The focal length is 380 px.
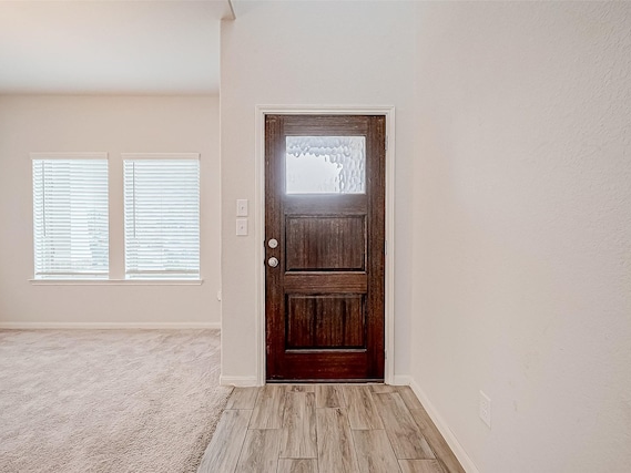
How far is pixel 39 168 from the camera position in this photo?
169 inches

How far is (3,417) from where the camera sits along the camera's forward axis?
90.6 inches

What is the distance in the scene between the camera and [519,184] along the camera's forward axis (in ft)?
4.64

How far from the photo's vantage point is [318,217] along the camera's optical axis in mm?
2798

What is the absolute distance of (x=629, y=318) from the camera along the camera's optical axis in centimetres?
94

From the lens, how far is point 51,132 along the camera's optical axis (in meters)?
4.25

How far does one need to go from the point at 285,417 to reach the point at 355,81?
2328mm

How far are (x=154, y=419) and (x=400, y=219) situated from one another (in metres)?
2.09

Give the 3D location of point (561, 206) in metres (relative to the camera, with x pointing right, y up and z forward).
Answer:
(0.75, 0.09, 1.18)

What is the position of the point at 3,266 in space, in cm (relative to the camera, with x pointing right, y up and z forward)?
(-360, -35, 430)

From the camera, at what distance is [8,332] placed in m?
4.13

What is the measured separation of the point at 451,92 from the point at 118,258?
3875 mm

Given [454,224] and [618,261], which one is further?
[454,224]

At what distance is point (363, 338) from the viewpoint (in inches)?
112

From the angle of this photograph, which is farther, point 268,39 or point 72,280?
point 72,280

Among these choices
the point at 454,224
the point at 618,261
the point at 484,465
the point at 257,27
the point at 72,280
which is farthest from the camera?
the point at 72,280

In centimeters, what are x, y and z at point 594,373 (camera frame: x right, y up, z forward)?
(75, -37, 104)

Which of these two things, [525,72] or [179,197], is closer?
[525,72]

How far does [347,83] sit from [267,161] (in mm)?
810

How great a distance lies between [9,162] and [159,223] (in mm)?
1837

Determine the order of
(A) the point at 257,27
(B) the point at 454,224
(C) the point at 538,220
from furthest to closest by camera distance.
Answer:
(A) the point at 257,27, (B) the point at 454,224, (C) the point at 538,220

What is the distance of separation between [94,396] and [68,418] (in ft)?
1.03

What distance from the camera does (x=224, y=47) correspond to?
2.71 meters
